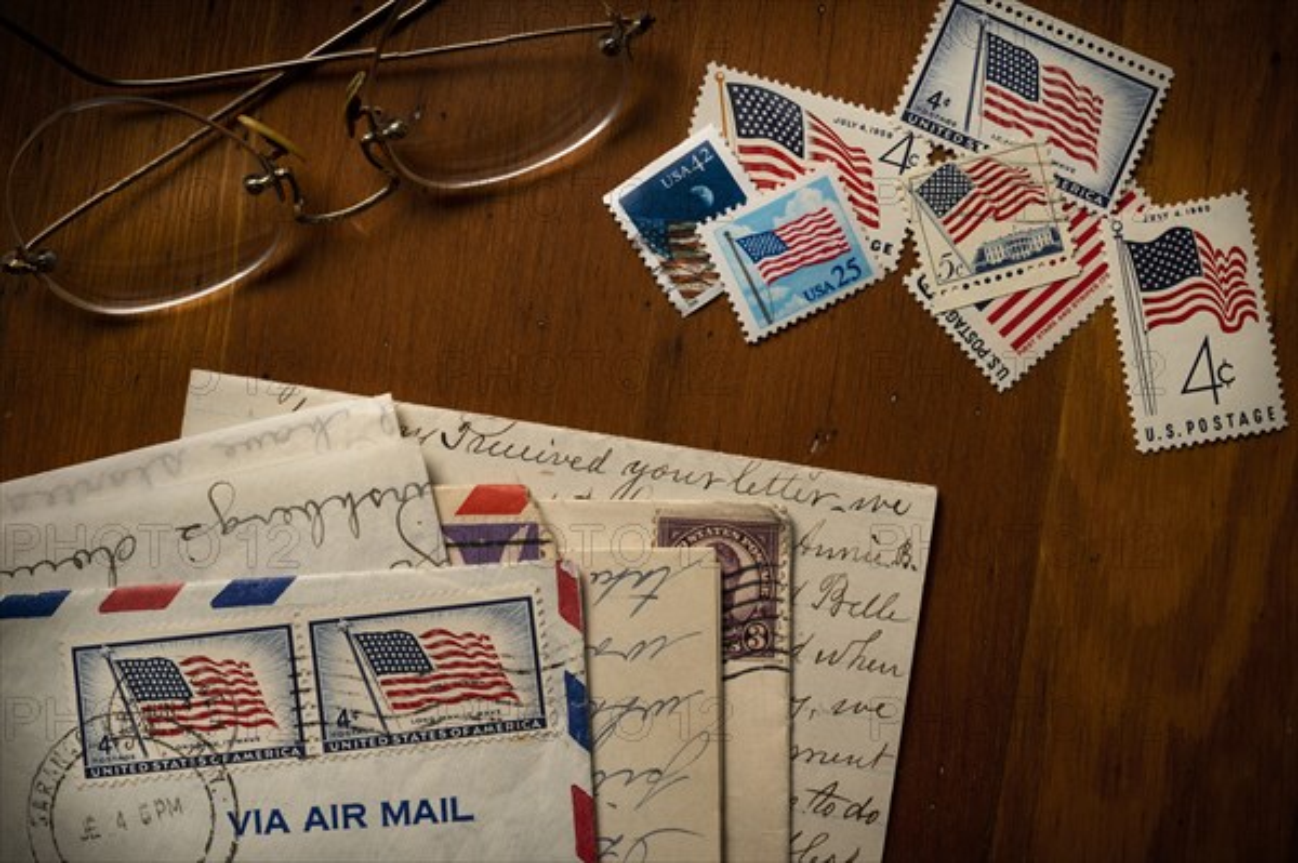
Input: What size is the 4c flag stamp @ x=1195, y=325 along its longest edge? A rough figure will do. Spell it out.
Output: forty millimetres
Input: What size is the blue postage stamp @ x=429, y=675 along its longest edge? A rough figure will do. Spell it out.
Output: thirty-six millimetres
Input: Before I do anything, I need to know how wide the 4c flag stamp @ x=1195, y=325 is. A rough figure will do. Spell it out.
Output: twenty-five millimetres
